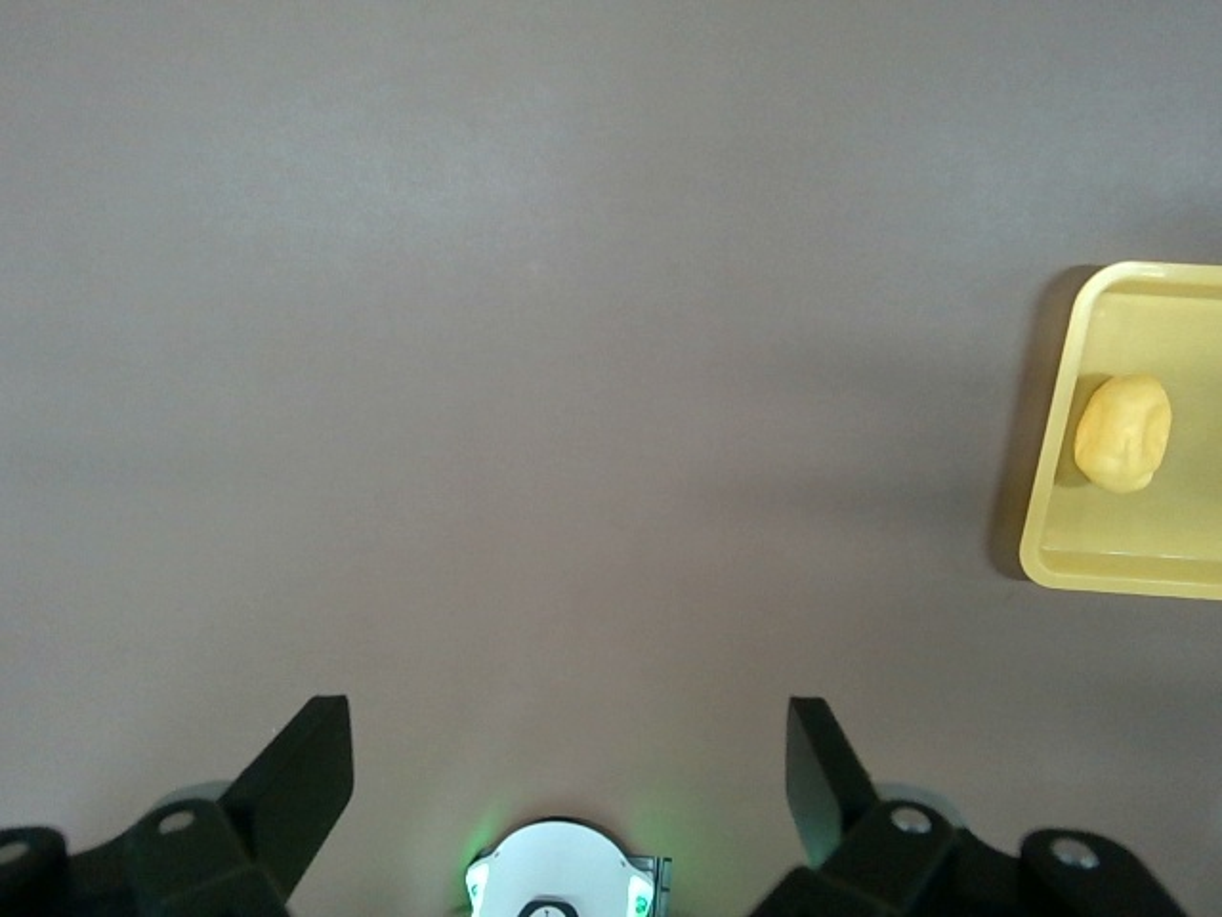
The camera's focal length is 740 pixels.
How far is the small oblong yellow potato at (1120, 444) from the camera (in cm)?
56.4
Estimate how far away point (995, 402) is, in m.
0.59
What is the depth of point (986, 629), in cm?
63.9
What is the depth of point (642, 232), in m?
0.57
